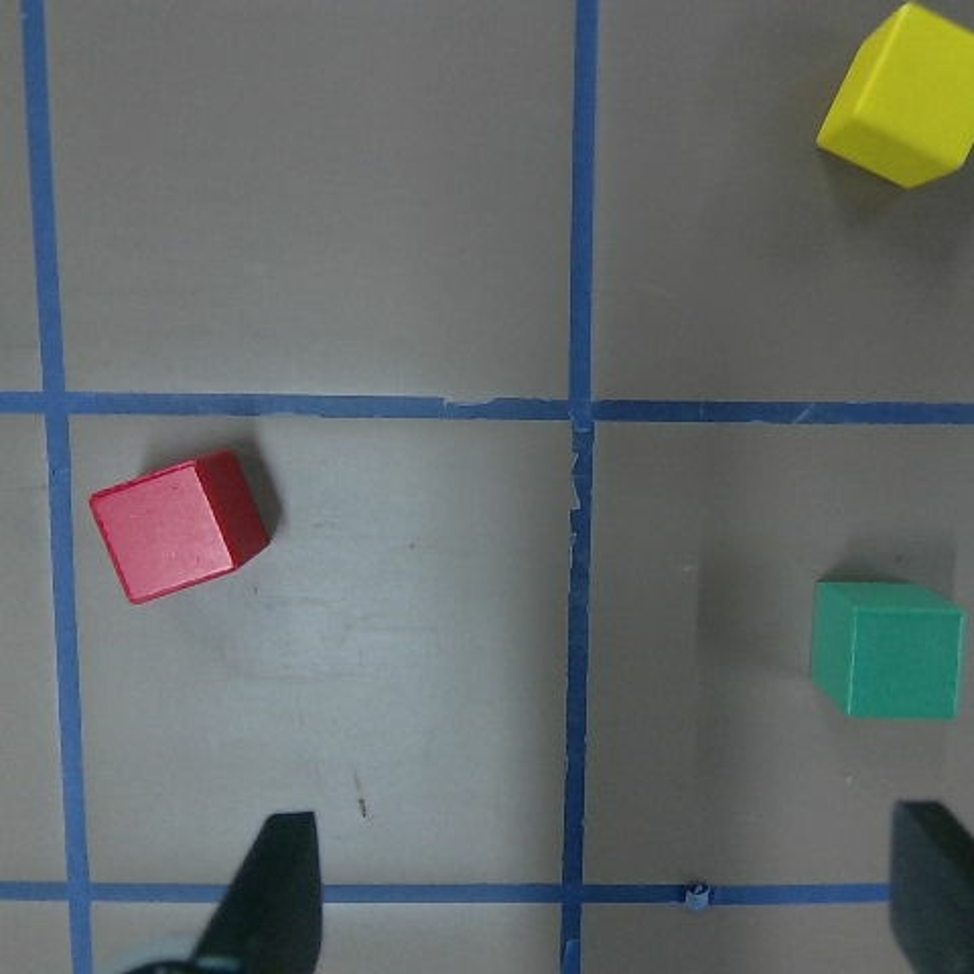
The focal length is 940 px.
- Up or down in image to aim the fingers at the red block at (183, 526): Up
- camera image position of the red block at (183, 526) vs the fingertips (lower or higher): Higher
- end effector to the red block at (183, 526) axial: 22 centimetres
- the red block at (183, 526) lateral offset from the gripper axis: Left by 15 centimetres
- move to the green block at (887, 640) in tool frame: Right by 14 centimetres; down by 3 centimetres; forward by 24 centimetres
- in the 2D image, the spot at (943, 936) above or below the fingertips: Below
